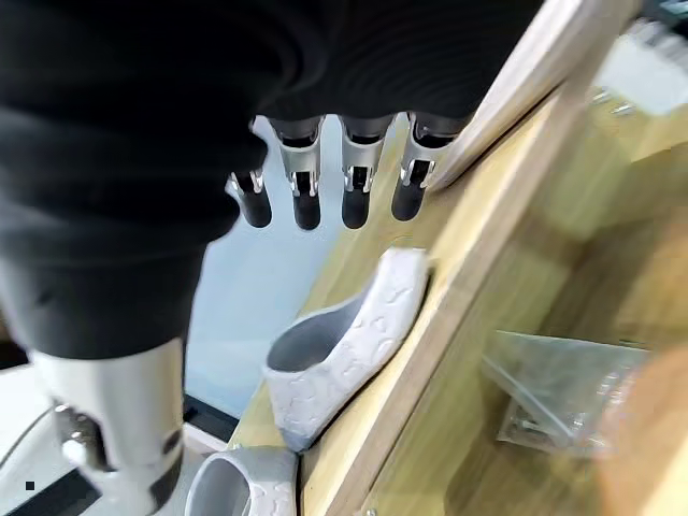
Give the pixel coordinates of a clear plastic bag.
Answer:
(548, 376)

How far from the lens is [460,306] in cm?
17.6

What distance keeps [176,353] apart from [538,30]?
209mm

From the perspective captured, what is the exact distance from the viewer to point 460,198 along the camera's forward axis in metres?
0.235

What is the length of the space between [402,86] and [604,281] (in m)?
0.403

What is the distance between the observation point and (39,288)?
2.05 inches

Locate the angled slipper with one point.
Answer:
(344,355)

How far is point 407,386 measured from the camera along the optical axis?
171 mm

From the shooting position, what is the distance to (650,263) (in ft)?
1.043

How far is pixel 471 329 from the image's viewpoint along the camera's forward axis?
426 millimetres

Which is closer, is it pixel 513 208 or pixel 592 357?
pixel 513 208

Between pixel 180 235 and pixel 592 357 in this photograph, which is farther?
pixel 592 357

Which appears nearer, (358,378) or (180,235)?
(180,235)

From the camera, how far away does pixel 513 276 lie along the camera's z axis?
41.6 cm

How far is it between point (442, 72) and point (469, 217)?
14.3 cm

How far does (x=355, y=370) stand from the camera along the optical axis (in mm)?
207

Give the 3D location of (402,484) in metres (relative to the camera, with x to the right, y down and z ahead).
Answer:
(0.098, 0.275, 0.446)

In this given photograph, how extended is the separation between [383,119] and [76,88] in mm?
96

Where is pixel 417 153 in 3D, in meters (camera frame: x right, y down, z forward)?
(0.034, -0.046, 0.129)
